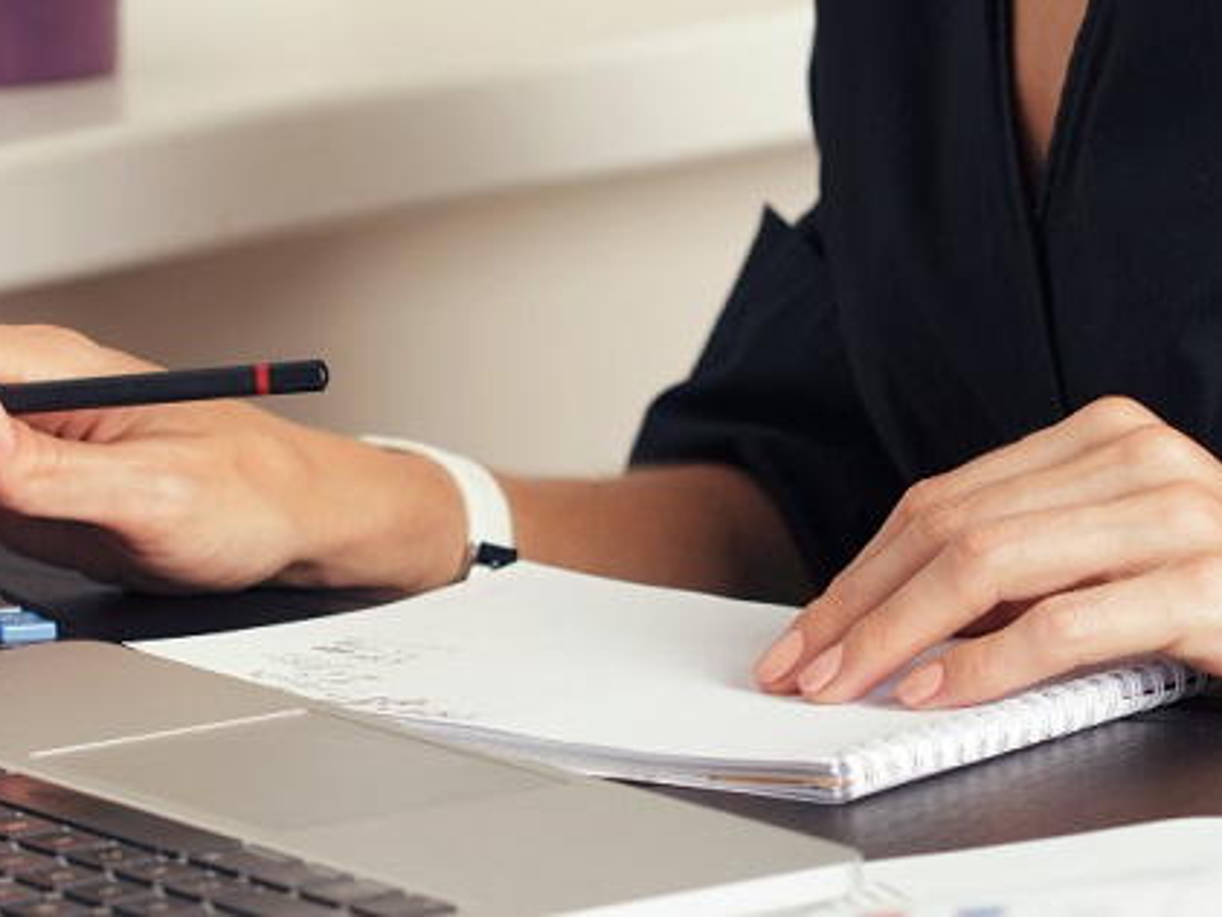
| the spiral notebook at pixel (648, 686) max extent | 0.24 m. |
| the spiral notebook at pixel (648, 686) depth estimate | 1.20 m. |
